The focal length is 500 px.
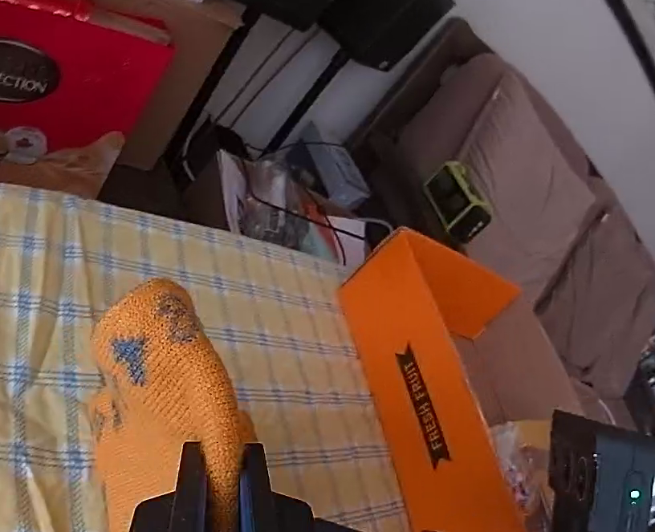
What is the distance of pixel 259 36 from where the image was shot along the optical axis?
3.067 ft

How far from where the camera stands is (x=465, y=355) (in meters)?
0.572

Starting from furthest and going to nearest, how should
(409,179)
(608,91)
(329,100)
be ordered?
(608,91) > (329,100) > (409,179)

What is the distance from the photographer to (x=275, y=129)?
1106 millimetres

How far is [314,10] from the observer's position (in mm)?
695

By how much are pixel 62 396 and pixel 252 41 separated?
885 mm

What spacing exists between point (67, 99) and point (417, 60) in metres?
0.858

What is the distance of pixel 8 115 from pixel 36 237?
0.895 feet

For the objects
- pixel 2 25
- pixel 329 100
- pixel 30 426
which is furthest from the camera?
pixel 329 100

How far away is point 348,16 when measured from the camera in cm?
84.4

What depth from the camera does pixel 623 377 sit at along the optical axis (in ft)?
6.156

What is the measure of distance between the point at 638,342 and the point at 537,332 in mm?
1710

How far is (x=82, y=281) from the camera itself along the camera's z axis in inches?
11.10

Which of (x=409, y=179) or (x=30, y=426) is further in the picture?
(x=409, y=179)

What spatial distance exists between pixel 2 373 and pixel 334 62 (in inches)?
34.97

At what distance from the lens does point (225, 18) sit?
58.4 centimetres

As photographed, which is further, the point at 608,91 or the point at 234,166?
the point at 608,91

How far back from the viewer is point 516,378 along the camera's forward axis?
21.94 inches

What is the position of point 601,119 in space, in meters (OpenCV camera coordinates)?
(0.903, -0.489, 1.384)

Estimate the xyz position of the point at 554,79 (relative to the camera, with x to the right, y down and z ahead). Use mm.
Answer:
(660, -532, 1237)

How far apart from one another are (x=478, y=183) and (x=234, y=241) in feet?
2.430

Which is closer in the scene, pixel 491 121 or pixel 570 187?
pixel 491 121

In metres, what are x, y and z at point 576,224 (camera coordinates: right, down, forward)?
(0.706, -0.135, 1.272)
